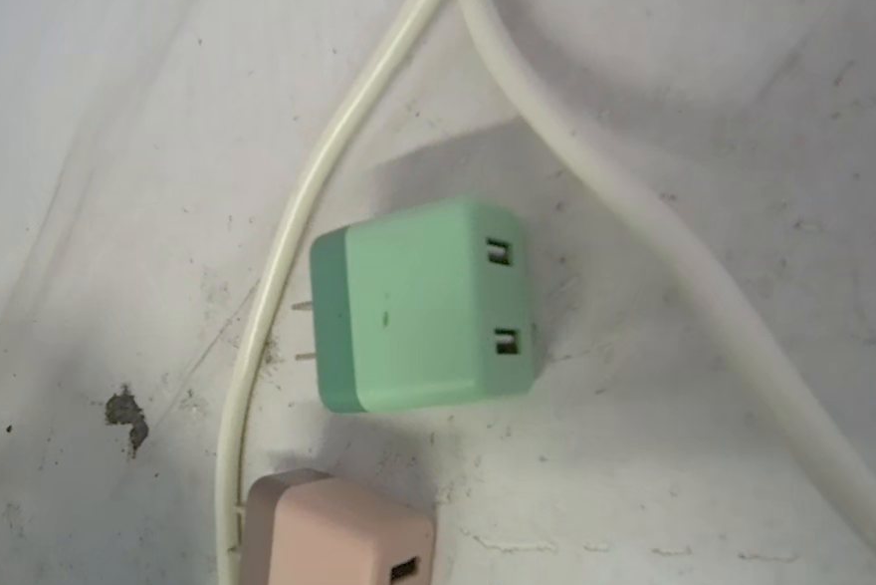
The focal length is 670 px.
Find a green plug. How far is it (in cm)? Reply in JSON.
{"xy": [422, 300], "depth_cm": 14.3}
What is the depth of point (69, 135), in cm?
30.4
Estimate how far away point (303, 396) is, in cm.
20.3
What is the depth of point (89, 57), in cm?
29.2
